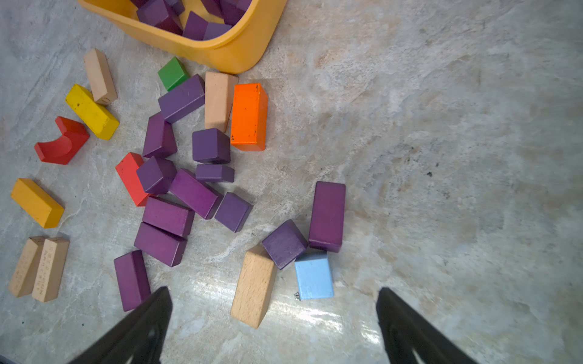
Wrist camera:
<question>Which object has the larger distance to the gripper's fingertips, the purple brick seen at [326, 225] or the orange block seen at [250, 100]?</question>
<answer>the orange block</answer>
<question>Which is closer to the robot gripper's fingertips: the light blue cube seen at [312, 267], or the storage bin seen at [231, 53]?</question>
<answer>the light blue cube</answer>
